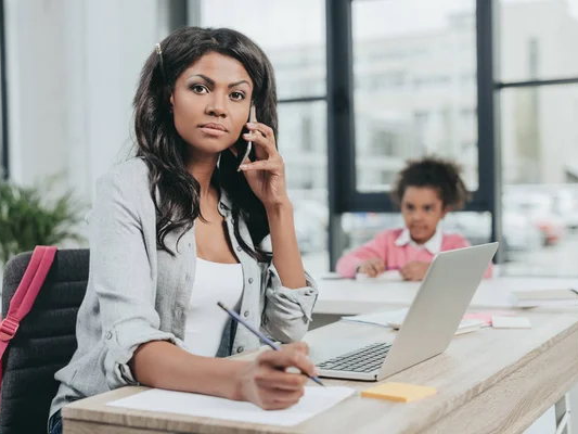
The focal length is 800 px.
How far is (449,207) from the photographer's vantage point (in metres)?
3.40

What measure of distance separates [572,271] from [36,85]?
126 inches

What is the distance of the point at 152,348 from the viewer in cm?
120

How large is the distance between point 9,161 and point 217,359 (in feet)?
12.8

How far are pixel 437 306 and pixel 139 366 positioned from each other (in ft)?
1.58

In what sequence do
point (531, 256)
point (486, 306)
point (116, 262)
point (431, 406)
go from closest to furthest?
point (431, 406)
point (116, 262)
point (486, 306)
point (531, 256)

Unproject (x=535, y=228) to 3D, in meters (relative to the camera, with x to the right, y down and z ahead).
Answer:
(1.31, 0.06, 4.28)

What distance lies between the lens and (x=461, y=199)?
137 inches

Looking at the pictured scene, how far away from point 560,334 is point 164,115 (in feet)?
3.08

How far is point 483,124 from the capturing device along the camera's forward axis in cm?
433

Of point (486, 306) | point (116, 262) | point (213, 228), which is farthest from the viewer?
point (486, 306)

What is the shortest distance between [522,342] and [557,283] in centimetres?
134

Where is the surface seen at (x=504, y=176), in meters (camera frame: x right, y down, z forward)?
(1.17, -0.22, 4.35)

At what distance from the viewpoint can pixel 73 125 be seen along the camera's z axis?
15.7 feet

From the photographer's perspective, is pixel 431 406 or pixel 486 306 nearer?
pixel 431 406

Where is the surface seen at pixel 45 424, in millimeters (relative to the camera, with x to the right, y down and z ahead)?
(-493, 420, 1605)

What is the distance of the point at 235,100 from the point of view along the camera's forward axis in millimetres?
1510

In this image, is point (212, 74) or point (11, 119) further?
point (11, 119)

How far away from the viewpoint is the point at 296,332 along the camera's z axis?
1.62 metres

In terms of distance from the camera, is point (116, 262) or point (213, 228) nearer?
point (116, 262)

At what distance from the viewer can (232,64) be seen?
152 cm

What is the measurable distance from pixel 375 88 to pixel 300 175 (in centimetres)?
67

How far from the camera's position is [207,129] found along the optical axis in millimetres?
1470
